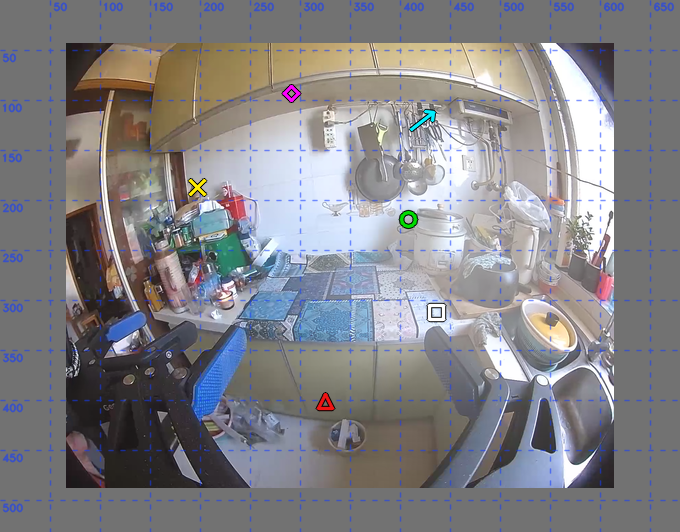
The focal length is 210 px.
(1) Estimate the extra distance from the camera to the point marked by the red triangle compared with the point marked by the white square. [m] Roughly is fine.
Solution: 0.21
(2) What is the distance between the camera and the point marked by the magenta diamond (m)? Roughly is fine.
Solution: 0.60
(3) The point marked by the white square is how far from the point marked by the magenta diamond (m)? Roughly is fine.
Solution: 0.98
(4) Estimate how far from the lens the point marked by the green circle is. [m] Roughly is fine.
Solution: 1.00
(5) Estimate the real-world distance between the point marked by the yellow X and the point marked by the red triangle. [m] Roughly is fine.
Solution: 1.36
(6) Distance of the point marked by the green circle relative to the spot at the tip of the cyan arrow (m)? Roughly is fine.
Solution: 0.57
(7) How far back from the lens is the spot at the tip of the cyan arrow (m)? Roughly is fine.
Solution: 0.70
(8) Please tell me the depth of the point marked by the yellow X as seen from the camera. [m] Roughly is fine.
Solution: 1.00
